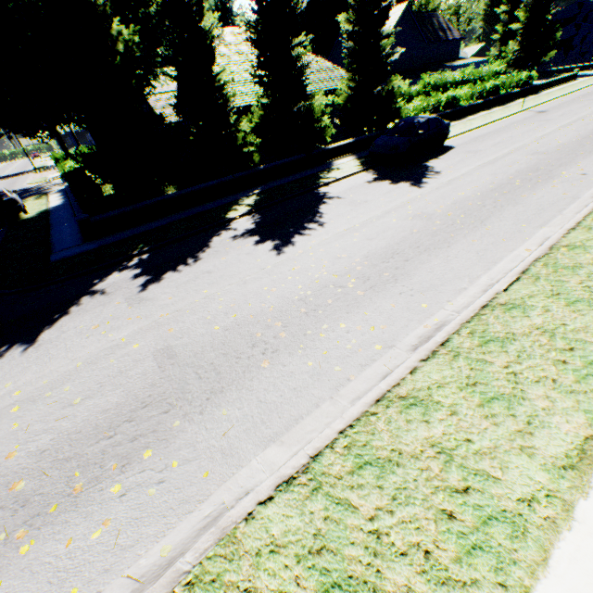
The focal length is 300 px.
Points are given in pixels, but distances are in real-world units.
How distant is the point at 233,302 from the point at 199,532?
4.18m

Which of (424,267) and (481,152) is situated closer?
(424,267)

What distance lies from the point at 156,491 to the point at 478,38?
11308cm

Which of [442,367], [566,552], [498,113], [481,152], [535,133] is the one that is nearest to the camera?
[566,552]

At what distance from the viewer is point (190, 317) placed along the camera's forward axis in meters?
6.32

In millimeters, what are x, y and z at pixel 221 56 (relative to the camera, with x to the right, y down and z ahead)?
(-4575, -14749, 18188)

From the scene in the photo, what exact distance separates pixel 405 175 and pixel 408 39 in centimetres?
4463

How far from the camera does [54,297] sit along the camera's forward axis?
26.5 feet

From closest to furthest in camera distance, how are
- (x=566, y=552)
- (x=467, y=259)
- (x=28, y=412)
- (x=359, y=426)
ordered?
(x=566, y=552) → (x=359, y=426) → (x=28, y=412) → (x=467, y=259)

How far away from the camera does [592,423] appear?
3.23 metres

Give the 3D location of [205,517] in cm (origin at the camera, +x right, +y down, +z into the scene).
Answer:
(-98, 236, 317)

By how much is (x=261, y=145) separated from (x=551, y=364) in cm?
1671

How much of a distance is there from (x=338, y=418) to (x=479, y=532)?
1.66m

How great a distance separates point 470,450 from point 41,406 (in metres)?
6.26

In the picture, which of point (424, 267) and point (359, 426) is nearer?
point (359, 426)

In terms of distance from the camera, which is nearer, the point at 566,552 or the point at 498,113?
the point at 566,552

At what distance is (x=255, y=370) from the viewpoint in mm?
4797

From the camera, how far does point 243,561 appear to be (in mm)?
2721

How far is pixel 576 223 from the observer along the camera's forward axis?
6859 mm

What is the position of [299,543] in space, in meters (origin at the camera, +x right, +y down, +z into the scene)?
(0.03, 2.31, 2.77)

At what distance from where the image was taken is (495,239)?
7.07m

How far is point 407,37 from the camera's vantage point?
42.0 m

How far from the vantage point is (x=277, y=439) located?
3771mm
